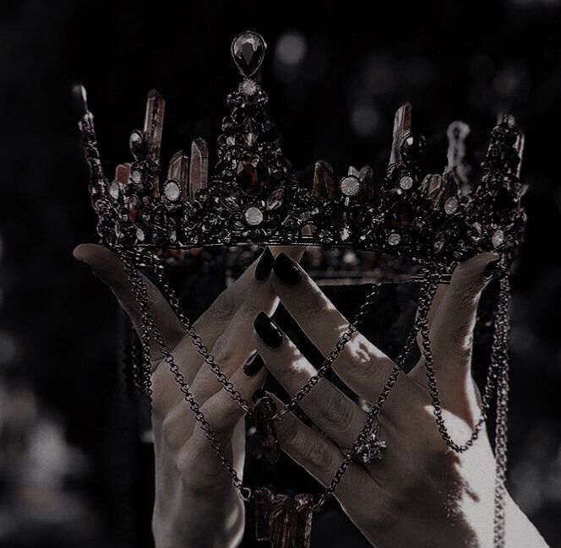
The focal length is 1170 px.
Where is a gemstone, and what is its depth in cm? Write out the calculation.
Location: (248, 52)
Edges: (247, 77), (249, 30)
Apparent size = sqrt((249 - 247)^2 + (77 - 30)^2) = 47 px
True size: about 1.9 cm
Depth = focal length * true size / apparent size = 1170 * 1.9 / 47 = 47.3 cm
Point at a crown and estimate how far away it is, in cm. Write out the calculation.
Location: (302, 203)
Edges: (92, 176), (518, 203)
Apparent size = sqrt((518 - 92)^2 + (203 - 176)^2) = 427 px
True size: about 17.9 cm
Depth = focal length * true size / apparent size = 1170 * 17.9 / 427 = 49.0 cm
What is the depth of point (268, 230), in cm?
48.1
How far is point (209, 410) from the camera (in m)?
0.501
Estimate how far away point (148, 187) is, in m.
0.500
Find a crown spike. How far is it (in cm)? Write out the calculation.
Location: (154, 124)
Edges: (153, 161), (155, 89)
Apparent size = sqrt((155 - 153)^2 + (161 - 89)^2) = 72 px
True size: about 3.2 cm
Depth = focal length * true size / apparent size = 1170 * 3.2 / 72 = 52.0 cm
